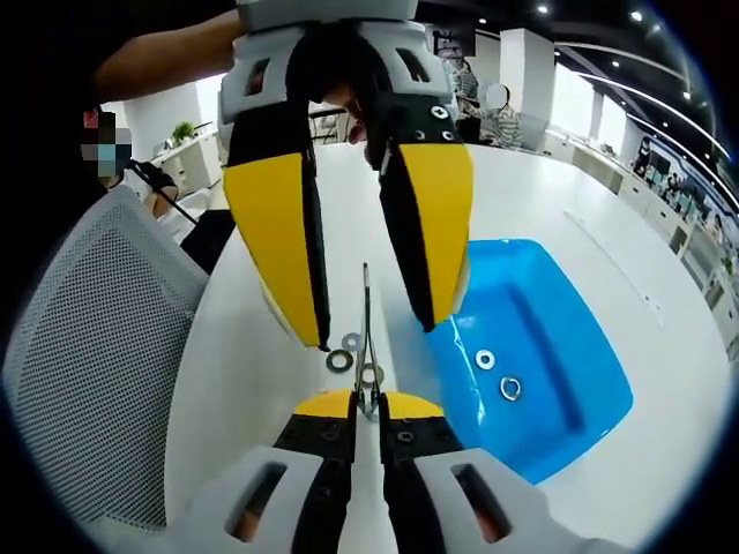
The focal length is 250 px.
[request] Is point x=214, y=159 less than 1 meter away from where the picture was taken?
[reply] no
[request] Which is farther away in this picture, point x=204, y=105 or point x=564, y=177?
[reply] Point x=204, y=105, by depth.
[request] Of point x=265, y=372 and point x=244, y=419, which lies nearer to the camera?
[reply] Closer: point x=244, y=419
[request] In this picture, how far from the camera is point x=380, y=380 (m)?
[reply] I'd say 0.158 meters.
